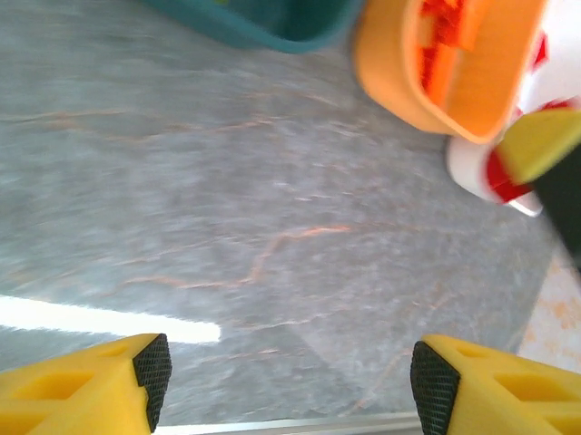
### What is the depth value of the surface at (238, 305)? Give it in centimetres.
28.2

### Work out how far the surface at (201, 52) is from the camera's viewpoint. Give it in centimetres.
22.6

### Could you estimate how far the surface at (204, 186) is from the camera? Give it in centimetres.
24.6

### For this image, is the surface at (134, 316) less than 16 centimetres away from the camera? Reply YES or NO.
NO

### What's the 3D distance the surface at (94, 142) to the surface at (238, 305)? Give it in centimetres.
15.5

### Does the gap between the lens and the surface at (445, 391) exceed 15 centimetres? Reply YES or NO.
NO

